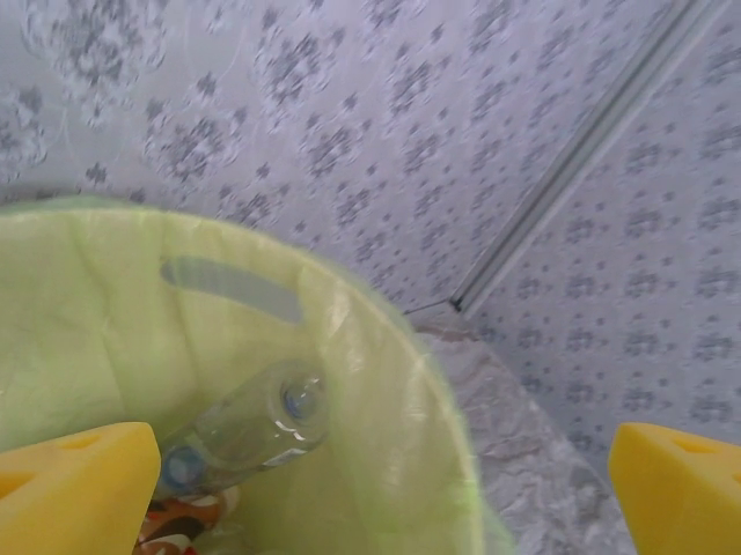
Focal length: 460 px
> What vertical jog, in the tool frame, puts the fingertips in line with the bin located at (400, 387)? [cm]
It's 9.1 cm down.
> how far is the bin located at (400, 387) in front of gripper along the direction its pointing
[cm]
Close to 13.2 cm.
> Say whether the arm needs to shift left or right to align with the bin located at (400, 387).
Right, no doubt.
